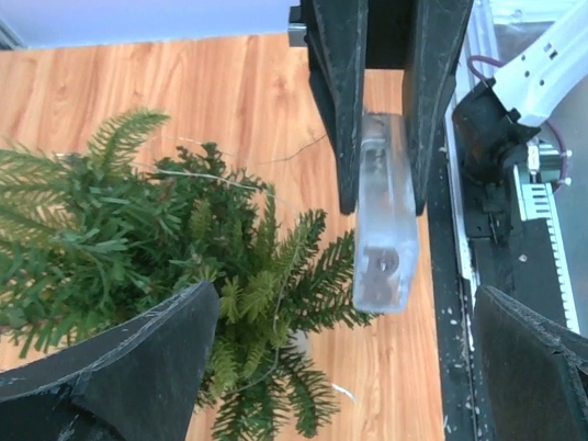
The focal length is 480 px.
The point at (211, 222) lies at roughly 25 centimeters from the camera.
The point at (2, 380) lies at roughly 8 centimeters from the camera.
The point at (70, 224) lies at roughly 24 centimeters from the camera.
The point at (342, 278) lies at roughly 38 centimeters from the camera.
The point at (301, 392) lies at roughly 35 centimeters from the camera.
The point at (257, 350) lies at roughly 26 centimeters from the camera.
